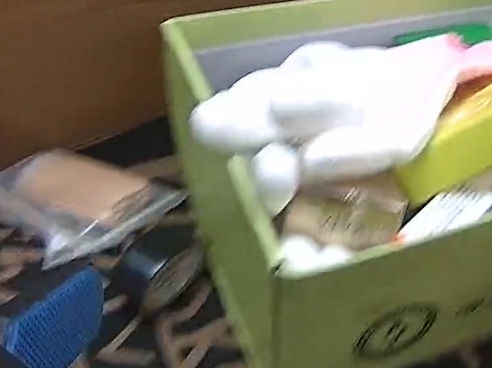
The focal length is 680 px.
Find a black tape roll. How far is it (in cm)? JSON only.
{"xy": [159, 264], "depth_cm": 26.7}
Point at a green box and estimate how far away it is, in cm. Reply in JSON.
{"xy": [345, 325], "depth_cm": 21.7}
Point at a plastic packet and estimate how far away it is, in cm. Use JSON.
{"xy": [83, 207], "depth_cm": 31.3}
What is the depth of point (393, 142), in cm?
23.4
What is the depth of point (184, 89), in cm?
28.3
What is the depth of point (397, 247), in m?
0.202
